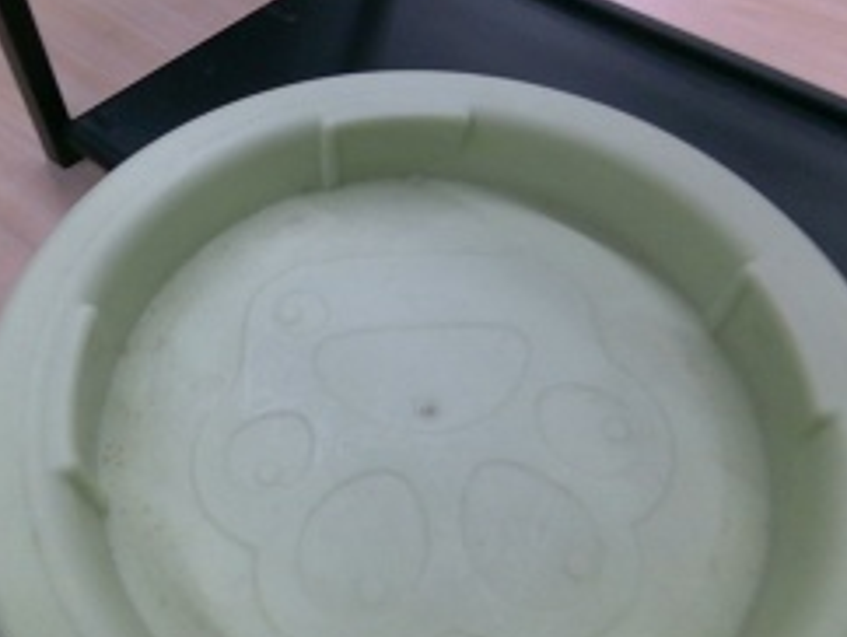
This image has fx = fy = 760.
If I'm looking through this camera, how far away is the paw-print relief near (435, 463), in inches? It's roughly 2.8 in from the lens.
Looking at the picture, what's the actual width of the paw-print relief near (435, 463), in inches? About 1.7 in across.
